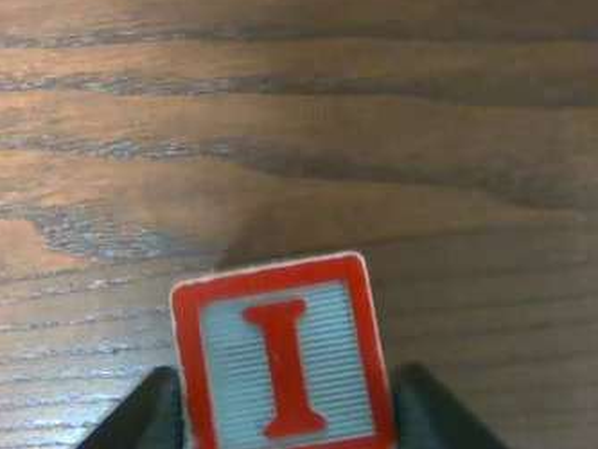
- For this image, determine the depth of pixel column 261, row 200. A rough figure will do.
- 12 cm
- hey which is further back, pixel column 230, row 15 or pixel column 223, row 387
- Pixel column 230, row 15
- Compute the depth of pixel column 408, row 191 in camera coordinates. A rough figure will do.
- 12 cm
